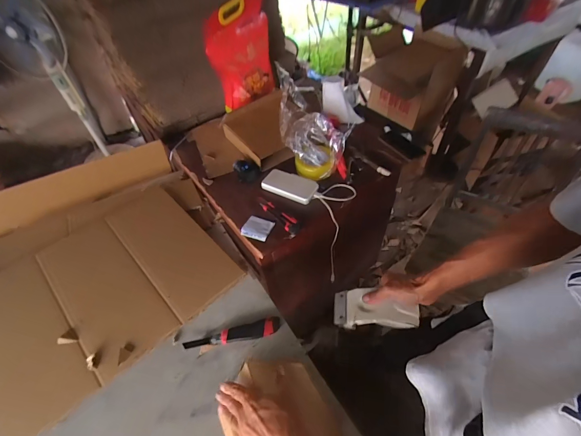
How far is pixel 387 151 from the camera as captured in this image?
1.058 m

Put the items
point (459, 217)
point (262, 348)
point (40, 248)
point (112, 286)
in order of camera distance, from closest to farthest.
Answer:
point (262, 348) → point (112, 286) → point (40, 248) → point (459, 217)

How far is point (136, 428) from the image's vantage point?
58.9cm

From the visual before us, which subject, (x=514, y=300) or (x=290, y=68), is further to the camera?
(x=290, y=68)

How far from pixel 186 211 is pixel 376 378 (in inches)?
40.85

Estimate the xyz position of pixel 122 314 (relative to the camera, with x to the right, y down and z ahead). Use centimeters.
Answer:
(-41.4, 23.7, 74.2)

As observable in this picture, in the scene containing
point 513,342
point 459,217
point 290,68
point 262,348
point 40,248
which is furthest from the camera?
point 290,68

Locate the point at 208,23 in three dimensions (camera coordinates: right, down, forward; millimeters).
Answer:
(-263, -626, 970)

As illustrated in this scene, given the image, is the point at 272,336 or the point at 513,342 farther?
the point at 272,336

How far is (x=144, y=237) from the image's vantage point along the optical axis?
0.882m

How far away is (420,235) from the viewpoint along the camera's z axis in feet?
5.719

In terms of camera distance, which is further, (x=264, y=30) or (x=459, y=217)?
(x=459, y=217)

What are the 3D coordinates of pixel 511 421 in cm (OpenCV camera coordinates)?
(18.6, 17.1, 25.4)

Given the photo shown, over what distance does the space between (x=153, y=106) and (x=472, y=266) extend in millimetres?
1170

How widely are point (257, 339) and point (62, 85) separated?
6.928 feet

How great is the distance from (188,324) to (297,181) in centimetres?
50.1

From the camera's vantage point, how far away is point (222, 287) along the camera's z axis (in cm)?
80.1

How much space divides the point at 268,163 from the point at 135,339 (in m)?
0.629

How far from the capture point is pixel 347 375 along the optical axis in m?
1.306

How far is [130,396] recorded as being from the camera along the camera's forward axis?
62.2 cm

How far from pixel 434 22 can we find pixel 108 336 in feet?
6.325

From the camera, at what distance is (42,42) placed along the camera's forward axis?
162.8cm

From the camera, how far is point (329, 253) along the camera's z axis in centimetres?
100.4
